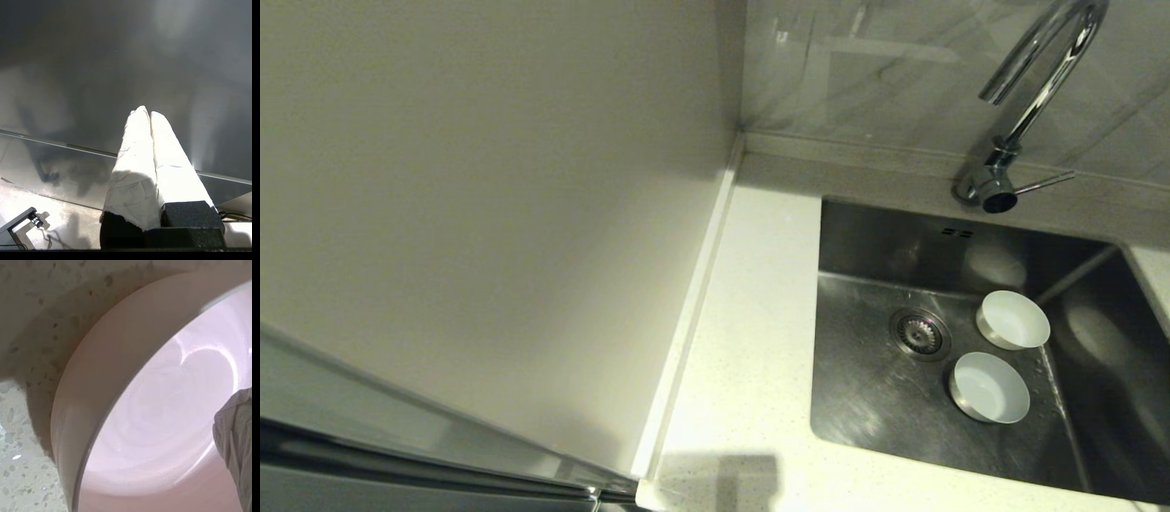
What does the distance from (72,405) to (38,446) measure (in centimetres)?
4.1

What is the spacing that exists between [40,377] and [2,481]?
0.05 metres

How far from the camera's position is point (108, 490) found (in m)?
0.20

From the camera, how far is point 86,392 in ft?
0.43

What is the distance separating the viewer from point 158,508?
203 mm

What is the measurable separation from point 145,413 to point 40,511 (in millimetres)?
61

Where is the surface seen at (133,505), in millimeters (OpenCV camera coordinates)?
(3, 53, 198)

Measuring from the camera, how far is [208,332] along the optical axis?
0.19m

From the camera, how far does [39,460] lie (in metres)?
0.17

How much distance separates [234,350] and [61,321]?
0.08 metres

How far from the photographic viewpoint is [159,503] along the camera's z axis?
0.20m

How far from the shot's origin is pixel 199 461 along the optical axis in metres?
0.22

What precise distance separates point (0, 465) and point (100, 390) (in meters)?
0.06

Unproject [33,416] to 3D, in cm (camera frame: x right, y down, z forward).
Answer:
(-3.5, 1.1, 16.3)

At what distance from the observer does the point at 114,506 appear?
19.1 centimetres

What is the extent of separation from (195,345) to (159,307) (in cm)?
5.5

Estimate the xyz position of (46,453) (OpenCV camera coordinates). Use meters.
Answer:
(-0.032, 0.027, 0.174)

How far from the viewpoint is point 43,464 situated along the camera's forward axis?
17.6cm
